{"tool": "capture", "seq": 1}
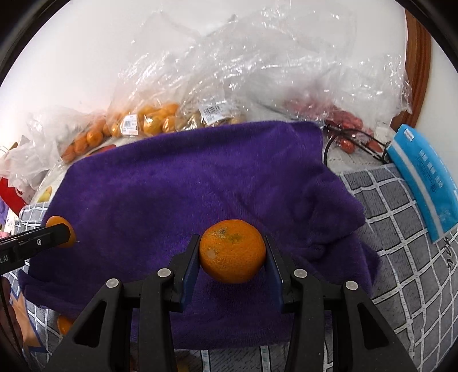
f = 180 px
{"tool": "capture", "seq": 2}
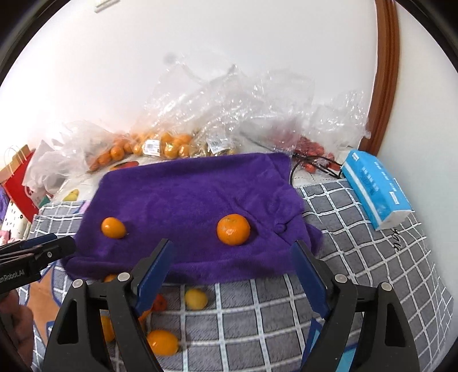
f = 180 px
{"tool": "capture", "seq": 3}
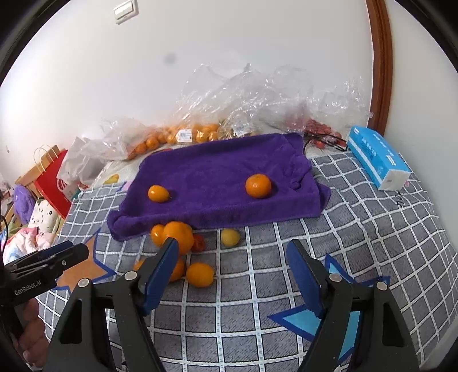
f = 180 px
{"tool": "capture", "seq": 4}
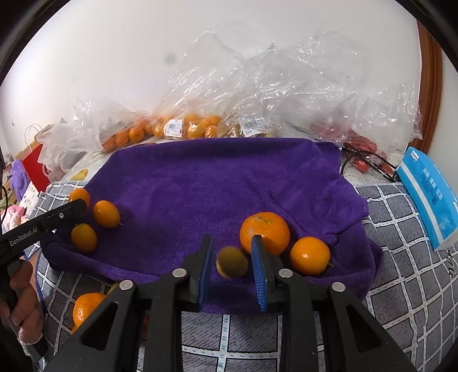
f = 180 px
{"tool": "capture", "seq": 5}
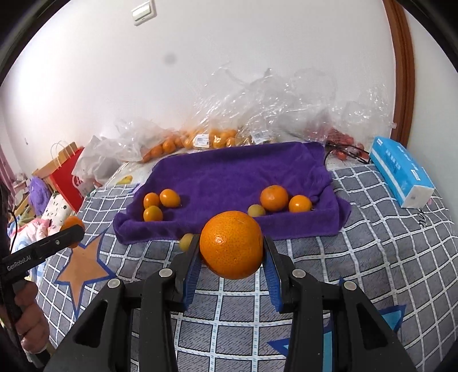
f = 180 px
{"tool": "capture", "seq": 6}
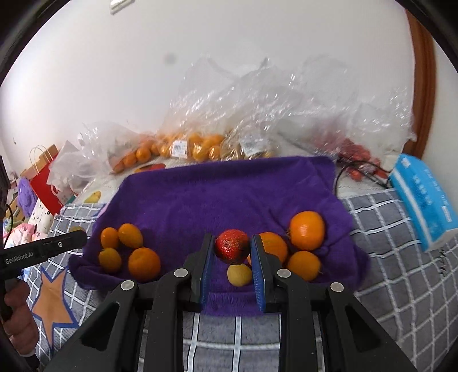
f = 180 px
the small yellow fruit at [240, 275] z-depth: 155 mm
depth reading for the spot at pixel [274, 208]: 231 mm
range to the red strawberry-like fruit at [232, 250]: 107 mm
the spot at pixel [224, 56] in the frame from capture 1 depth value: 192 mm
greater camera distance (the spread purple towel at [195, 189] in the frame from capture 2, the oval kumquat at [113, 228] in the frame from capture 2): the spread purple towel
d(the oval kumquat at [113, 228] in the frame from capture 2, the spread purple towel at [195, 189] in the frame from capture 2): 152 mm
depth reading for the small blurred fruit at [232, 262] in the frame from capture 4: 124 mm
